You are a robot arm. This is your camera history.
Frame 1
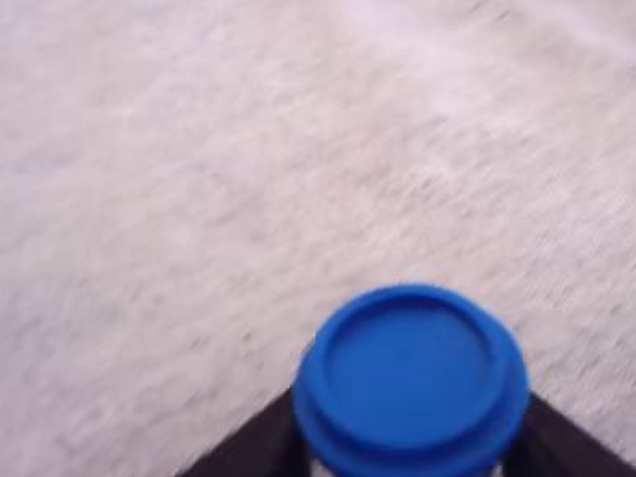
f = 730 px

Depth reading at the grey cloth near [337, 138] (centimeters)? 20.5
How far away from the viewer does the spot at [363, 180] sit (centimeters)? 19.5
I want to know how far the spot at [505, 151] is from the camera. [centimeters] 20.2
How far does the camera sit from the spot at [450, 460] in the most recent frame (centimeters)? 9.2
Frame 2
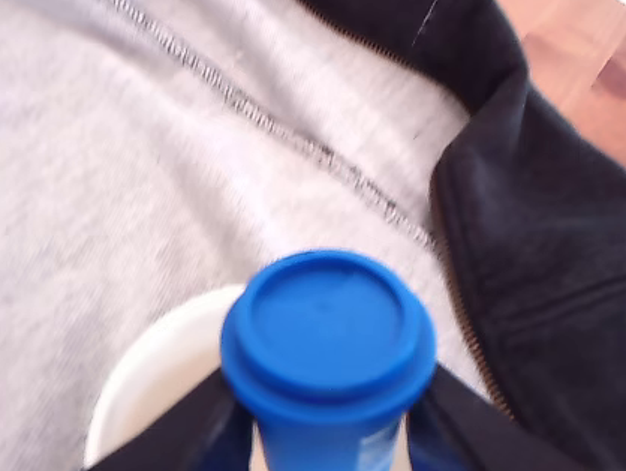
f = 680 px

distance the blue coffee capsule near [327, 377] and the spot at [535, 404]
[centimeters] 17.0
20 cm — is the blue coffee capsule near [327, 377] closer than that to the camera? yes
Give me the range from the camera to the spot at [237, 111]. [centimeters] 29.4
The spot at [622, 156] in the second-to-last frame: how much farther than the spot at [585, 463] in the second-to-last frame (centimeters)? 10.6
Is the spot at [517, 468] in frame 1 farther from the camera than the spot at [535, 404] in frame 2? no
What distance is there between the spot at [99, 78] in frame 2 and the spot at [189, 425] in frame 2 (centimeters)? 21.5
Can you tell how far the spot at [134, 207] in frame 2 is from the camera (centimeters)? 25.1
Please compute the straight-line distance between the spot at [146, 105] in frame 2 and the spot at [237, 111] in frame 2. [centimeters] 3.9
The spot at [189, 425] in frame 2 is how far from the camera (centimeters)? 10.0
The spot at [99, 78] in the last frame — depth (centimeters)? 27.9
